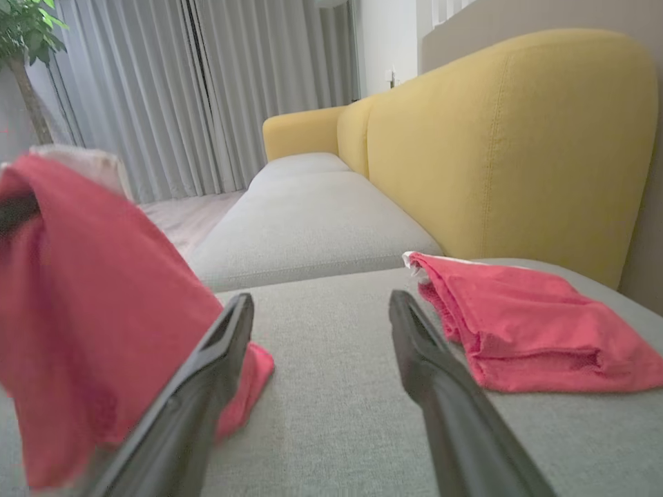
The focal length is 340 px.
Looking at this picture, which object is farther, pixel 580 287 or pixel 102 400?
pixel 580 287

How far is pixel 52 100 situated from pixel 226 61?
1722 mm

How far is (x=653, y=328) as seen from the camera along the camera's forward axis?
1.082 feet

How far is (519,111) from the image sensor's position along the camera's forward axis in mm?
551

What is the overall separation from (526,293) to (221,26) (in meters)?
3.793

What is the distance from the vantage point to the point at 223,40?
3.270 m

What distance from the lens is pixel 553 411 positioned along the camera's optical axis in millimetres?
237

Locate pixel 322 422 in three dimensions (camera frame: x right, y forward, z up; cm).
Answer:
(-0.7, 24.0, -12.8)

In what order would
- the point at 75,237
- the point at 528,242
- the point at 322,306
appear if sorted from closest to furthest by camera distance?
the point at 75,237, the point at 322,306, the point at 528,242

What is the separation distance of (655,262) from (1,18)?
3740mm

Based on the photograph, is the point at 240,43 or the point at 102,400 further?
the point at 240,43

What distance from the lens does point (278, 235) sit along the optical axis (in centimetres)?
75.2

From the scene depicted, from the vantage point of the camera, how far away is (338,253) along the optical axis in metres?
0.666

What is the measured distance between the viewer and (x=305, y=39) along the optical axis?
3326 millimetres

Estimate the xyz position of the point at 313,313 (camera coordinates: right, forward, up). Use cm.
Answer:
(-2.1, 38.5, -7.5)

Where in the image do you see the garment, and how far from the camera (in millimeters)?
(81, 296), 179 millimeters

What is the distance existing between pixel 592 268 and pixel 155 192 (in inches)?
151.70

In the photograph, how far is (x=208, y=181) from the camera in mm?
3635
